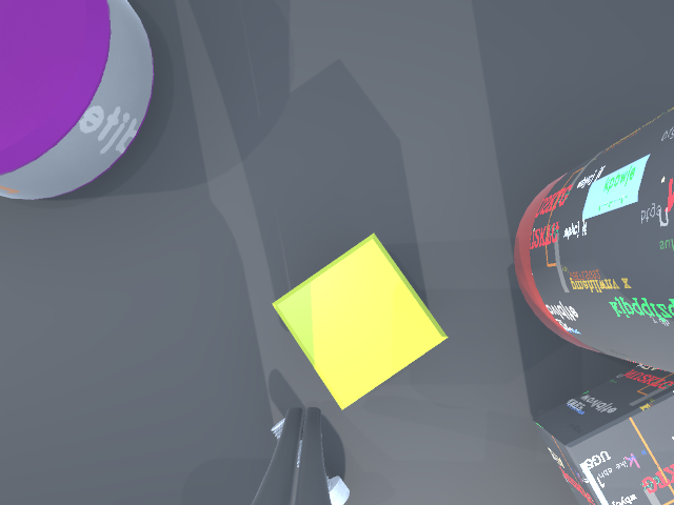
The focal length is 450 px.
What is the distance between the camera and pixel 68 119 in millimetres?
128

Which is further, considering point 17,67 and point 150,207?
point 150,207

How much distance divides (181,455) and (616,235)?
14.1cm

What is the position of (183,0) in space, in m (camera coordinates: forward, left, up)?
(0.163, 0.055, 0.091)

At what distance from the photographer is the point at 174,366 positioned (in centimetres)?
15.2

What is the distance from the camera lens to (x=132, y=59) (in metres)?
0.143

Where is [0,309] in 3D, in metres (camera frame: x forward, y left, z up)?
(0.159, 0.118, -0.020)

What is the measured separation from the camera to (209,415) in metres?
0.149

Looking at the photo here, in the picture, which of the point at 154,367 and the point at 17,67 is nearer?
the point at 17,67

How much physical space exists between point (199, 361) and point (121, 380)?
1.09 inches

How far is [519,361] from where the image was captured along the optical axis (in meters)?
0.143

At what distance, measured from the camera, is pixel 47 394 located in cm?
15.5

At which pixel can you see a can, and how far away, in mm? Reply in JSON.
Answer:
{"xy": [68, 92], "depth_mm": 126}

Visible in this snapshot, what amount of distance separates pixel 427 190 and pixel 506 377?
6.5 centimetres

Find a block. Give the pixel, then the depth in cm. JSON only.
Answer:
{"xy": [359, 321], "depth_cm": 11.6}

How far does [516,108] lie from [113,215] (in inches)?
5.61

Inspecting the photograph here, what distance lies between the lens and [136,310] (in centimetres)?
15.5

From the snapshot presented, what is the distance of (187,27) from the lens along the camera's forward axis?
162 millimetres
